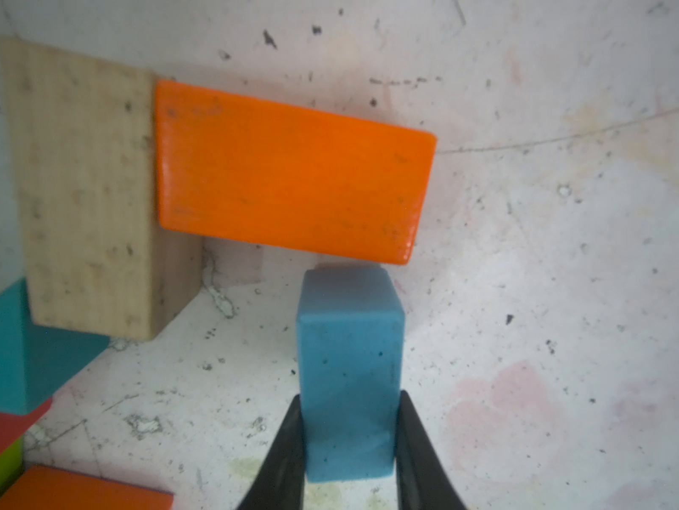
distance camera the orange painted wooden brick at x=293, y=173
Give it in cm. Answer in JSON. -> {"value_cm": 6.3}
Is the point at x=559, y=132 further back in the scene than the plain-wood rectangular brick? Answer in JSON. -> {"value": true}
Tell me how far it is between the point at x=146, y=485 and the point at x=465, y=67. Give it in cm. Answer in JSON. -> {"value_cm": 19.9}
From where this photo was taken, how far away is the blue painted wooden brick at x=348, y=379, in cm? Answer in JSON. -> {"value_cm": 7.7}
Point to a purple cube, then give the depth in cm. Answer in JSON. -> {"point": null, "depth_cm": null}
